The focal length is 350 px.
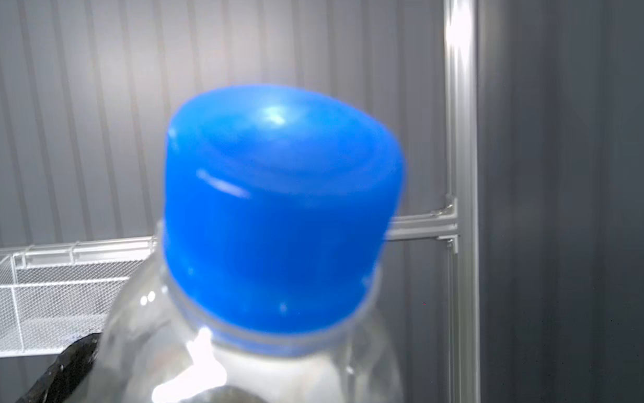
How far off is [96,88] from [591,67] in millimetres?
649

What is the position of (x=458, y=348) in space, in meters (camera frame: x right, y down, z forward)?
(0.229, 0.240, 0.735)

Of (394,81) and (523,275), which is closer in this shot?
(523,275)

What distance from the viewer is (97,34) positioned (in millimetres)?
489

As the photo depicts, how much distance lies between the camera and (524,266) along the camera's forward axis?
57.4cm

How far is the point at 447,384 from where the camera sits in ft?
2.520

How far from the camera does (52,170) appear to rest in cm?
52.3

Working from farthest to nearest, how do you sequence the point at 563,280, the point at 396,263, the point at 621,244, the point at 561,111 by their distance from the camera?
the point at 396,263
the point at 563,280
the point at 561,111
the point at 621,244

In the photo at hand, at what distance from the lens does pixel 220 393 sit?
0.219 feet

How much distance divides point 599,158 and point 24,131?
78.6cm

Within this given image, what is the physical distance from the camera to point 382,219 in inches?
3.48

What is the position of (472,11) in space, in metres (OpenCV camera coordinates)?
(0.221, -0.274, 0.583)

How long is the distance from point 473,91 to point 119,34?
577mm

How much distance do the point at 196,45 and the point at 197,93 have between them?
7.4cm

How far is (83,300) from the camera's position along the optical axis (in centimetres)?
47.7

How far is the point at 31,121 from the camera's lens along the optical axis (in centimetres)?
49.6

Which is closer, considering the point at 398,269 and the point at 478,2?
the point at 478,2

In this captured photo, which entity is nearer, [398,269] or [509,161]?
[509,161]

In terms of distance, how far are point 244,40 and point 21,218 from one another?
0.496 m

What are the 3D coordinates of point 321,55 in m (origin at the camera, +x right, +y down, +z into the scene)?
(-0.004, -0.226, 0.578)

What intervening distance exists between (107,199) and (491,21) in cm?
65.8

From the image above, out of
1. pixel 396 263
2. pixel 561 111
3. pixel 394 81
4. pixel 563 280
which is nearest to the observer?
pixel 561 111

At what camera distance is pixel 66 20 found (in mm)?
473
